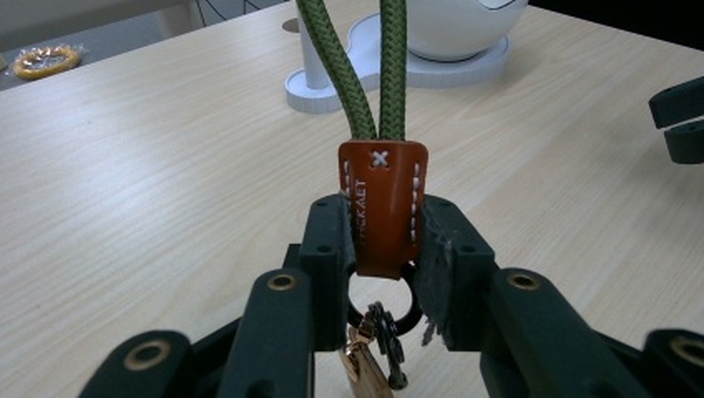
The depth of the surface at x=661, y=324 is 0.184 m.
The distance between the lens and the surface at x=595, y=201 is 0.242 m.
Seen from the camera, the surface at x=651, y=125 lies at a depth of 0.299 m.
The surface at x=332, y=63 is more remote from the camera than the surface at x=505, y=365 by 0.025 m.
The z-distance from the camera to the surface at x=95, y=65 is 0.404 m.
